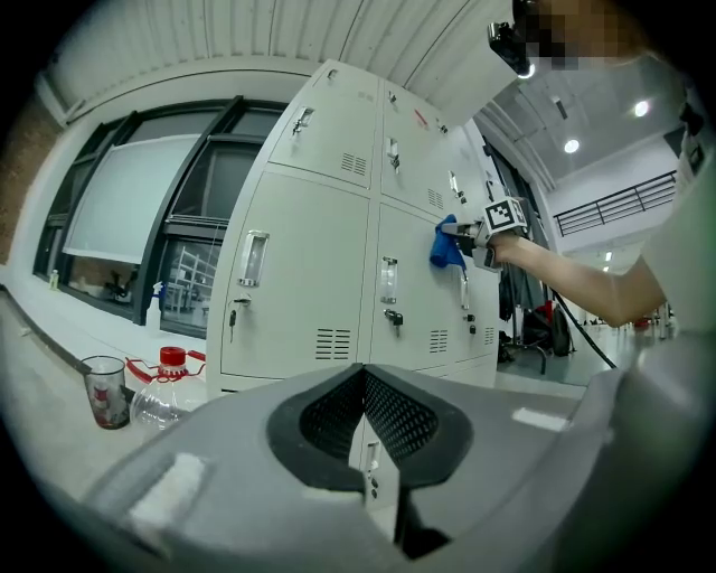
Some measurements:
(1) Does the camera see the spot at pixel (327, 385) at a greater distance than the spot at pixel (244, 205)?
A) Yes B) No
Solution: B
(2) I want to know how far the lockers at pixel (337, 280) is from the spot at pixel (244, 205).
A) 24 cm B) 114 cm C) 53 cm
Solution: A
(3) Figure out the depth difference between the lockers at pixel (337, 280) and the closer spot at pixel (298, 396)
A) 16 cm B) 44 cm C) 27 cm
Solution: C
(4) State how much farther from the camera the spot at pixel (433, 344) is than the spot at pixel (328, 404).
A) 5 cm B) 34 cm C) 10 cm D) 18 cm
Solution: B
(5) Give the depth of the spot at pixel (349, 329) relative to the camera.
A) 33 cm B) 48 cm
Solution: A
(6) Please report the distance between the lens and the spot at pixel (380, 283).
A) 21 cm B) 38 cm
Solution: B
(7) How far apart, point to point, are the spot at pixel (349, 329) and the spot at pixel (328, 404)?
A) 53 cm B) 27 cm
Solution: B
